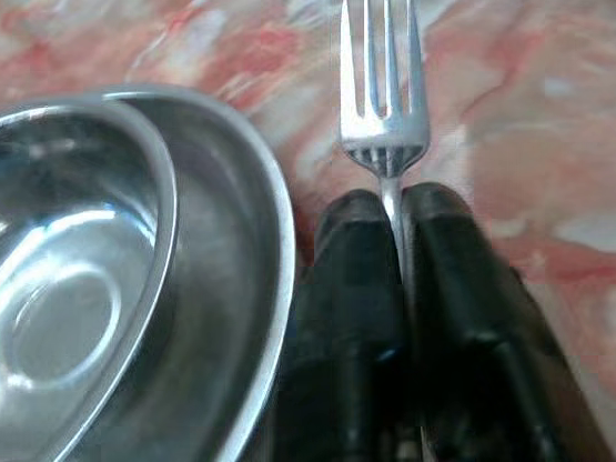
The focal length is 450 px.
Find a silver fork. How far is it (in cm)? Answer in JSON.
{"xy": [387, 142], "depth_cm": 11.2}
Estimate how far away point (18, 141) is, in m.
0.170
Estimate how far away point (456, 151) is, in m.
0.177
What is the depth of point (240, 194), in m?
0.174
